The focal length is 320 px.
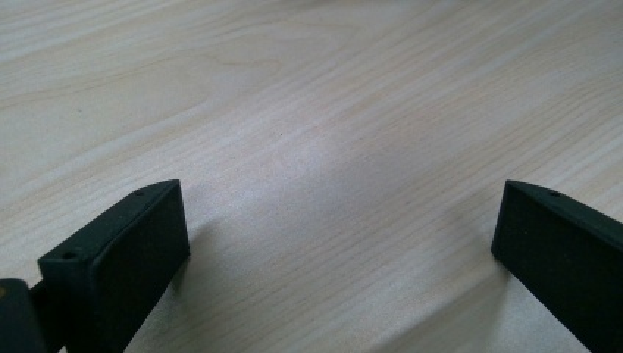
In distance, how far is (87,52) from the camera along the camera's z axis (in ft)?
0.456

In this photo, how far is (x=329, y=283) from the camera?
9.5 centimetres

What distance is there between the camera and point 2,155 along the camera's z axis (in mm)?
115

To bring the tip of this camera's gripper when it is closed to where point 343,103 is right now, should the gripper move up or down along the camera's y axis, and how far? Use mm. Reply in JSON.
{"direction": "up", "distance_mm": 37}

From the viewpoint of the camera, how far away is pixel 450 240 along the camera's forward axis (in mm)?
102

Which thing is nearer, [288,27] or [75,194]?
[75,194]

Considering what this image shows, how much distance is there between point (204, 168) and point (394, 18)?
113 mm

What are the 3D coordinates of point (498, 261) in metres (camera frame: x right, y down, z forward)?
(0.058, 0.026, 0.098)

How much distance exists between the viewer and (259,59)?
0.138 metres

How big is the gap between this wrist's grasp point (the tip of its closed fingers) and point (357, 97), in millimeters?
43

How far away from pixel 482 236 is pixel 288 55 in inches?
4.10

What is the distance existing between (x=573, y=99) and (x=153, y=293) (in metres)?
0.166

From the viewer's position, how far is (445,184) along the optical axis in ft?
0.364

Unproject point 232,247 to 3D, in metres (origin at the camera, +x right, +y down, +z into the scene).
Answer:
(-0.025, 0.022, 0.100)

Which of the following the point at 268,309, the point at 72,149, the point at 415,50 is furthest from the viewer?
the point at 415,50

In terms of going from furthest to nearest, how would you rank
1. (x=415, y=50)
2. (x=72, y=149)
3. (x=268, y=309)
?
1. (x=415, y=50)
2. (x=72, y=149)
3. (x=268, y=309)

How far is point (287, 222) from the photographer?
10.4 centimetres

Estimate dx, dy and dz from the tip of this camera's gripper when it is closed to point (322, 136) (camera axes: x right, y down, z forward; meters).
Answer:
(-0.006, -0.023, 0.006)

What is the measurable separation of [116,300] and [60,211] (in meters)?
0.064

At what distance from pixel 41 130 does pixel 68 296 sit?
95 millimetres

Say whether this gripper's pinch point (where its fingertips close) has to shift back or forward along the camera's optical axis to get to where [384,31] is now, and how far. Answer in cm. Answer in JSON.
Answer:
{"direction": "forward", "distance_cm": 3.4}

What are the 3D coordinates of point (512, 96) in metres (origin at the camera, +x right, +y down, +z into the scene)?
(0.082, -0.033, 0.130)

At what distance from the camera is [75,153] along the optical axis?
11.5cm

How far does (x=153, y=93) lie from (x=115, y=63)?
0.026 meters

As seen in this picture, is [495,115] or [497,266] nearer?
[497,266]

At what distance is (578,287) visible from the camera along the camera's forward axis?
64 mm
